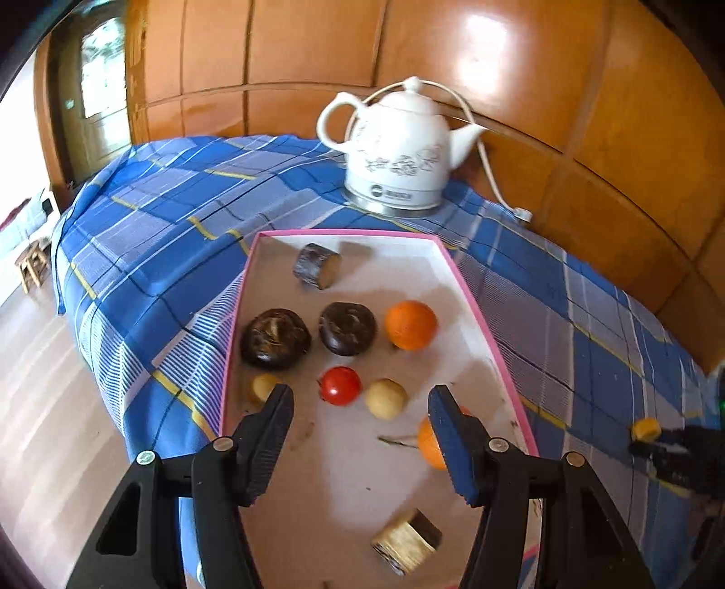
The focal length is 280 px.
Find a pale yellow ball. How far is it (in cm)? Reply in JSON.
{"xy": [386, 398], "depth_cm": 16.2}
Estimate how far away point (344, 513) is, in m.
0.13
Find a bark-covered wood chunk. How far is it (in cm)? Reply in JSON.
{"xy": [317, 266], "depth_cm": 22.4}
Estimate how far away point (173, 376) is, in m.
0.17
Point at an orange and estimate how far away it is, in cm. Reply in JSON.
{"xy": [411, 325], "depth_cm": 19.3}
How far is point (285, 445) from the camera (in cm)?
15.6
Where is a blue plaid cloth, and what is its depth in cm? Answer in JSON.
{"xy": [172, 213], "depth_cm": 32.7}
